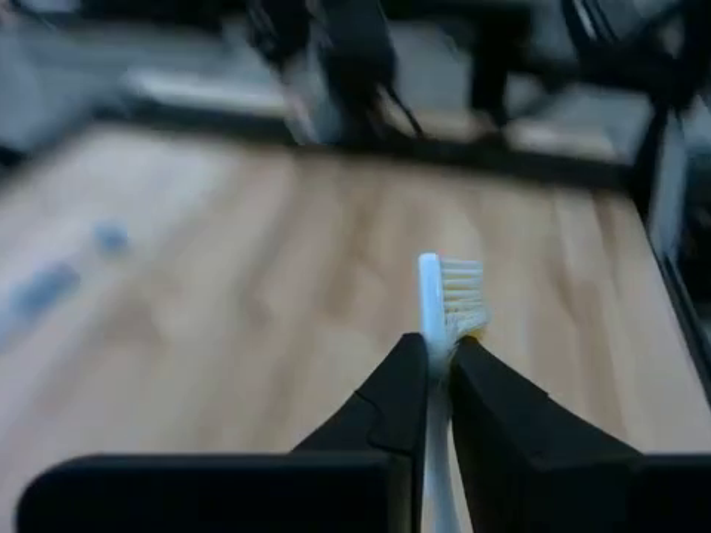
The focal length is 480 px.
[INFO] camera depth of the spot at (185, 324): 0.415 metres
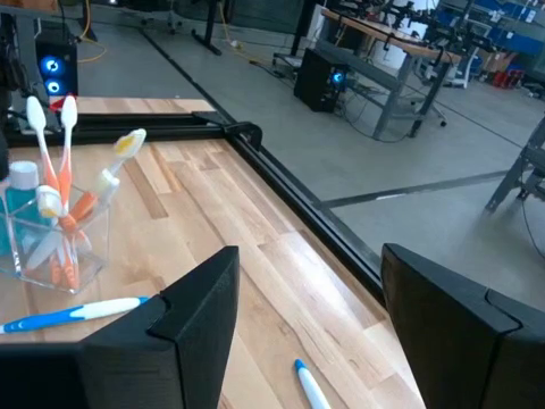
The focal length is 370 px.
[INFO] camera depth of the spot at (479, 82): 5.755 metres
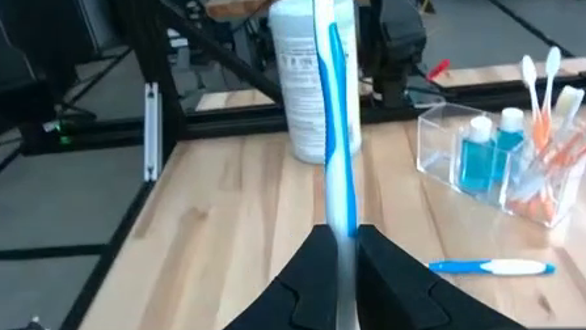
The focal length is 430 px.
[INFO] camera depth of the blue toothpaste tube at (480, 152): 0.475 metres
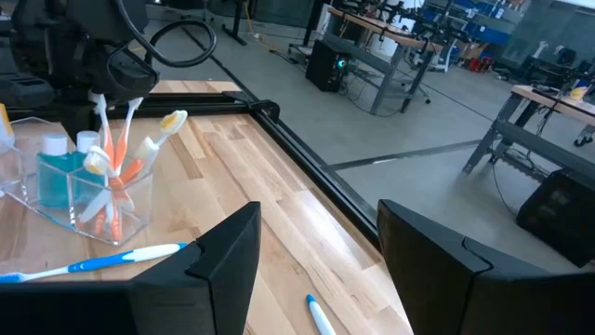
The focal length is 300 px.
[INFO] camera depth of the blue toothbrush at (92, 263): 0.319 metres
